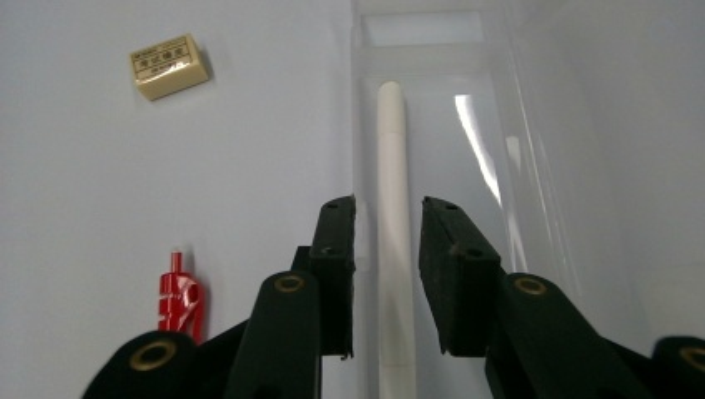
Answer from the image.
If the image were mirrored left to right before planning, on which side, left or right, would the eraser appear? Right.
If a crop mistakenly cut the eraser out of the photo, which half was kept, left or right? Right.
